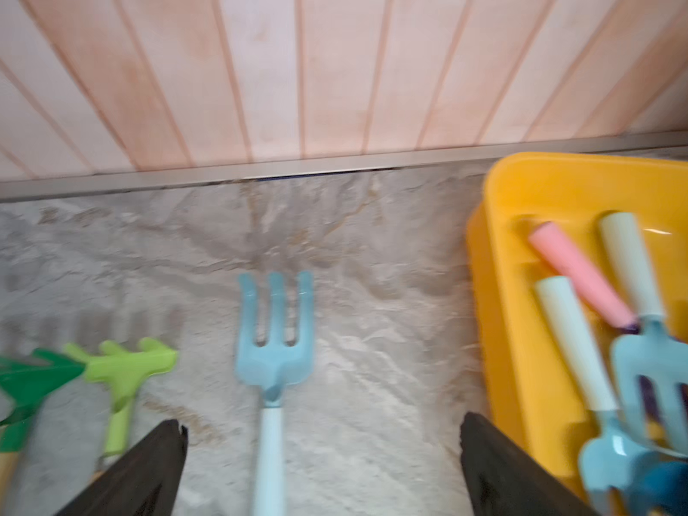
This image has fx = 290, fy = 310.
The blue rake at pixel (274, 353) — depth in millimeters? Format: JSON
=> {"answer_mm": 236}
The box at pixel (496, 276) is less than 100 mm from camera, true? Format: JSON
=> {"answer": false}
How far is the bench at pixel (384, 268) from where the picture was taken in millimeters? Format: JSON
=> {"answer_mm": 285}
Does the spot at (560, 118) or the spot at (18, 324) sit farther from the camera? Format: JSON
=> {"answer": "spot at (560, 118)"}
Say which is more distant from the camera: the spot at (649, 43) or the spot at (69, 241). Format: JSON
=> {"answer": "spot at (649, 43)"}
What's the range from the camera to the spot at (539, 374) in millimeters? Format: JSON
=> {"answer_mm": 246}
